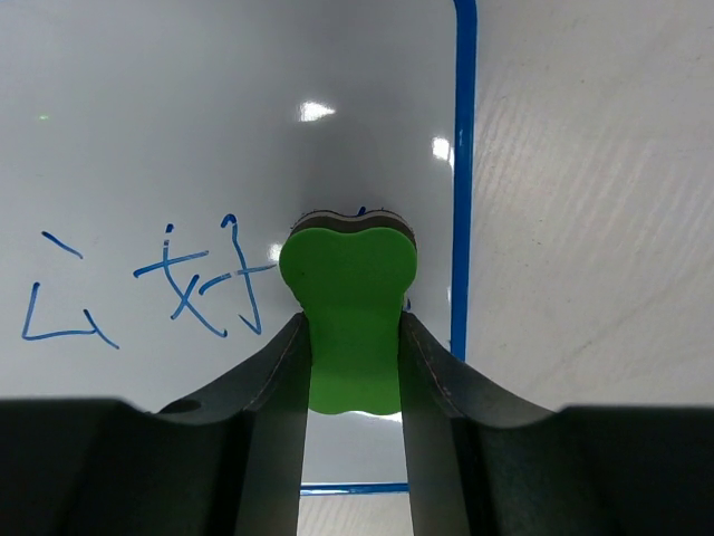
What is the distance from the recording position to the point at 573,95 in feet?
0.449

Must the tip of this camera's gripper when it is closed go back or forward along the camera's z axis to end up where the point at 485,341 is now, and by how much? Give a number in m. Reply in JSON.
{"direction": "forward", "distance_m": 0.024}

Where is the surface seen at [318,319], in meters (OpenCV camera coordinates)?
(-0.012, 0.014, 0.131)

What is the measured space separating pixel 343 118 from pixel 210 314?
0.290ft

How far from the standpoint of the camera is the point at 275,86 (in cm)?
13.6

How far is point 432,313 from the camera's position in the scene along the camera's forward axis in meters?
0.168

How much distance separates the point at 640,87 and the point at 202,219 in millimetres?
150

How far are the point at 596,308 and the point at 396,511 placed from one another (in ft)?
0.447

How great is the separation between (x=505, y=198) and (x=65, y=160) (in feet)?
0.495

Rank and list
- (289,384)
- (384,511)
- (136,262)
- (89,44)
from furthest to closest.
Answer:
(384,511) → (136,262) → (89,44) → (289,384)

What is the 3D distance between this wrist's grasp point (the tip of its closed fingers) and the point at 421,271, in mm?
33

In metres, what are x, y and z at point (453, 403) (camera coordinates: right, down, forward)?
(0.017, 0.023, 0.076)

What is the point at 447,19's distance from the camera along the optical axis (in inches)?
5.08

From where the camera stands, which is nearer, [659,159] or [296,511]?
[296,511]

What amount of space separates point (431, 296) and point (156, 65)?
0.120 metres

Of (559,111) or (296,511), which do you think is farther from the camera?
(559,111)

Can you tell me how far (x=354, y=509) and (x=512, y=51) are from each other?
20.8 cm

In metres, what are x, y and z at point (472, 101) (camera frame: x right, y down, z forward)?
(0.036, -0.055, 0.137)

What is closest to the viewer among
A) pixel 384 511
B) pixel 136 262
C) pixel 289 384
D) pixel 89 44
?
pixel 289 384

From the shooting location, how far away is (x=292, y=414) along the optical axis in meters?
0.103

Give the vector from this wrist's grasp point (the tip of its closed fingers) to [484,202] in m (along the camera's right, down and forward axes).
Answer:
(0.045, -0.042, 0.001)

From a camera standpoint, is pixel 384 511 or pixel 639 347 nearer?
pixel 639 347

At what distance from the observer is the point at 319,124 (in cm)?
14.1

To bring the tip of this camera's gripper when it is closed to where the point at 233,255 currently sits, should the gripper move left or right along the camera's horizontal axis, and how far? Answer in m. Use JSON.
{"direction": "left", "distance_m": 0.044}

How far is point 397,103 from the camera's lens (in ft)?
0.454

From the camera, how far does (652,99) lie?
5.38 inches

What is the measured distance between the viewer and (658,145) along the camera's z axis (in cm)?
14.2
